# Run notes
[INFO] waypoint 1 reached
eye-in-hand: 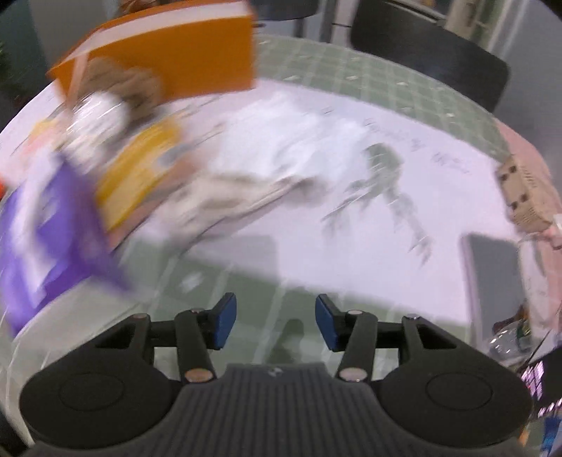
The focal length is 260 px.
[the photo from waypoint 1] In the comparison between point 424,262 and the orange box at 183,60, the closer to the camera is point 424,262.
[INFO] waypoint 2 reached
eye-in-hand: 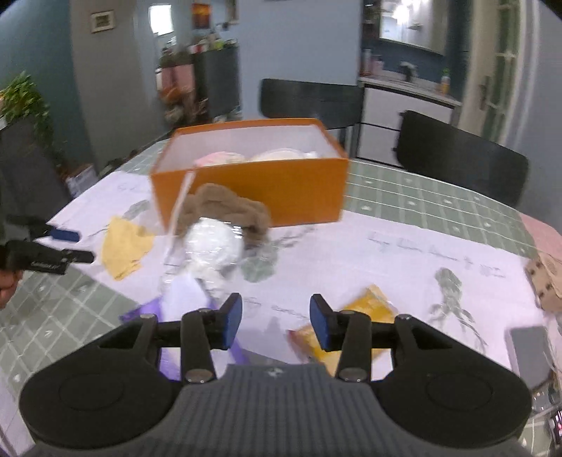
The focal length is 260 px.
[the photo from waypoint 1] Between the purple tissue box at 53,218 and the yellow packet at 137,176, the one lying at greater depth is the yellow packet.
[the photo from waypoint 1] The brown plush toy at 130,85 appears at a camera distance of 8.8 inches.
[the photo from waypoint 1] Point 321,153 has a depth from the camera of 10.9 inches.
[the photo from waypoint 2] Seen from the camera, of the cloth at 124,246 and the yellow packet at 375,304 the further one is the cloth.
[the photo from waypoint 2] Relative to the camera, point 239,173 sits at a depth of 14.0 inches.
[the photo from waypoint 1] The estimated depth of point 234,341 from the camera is 7.2 inches.
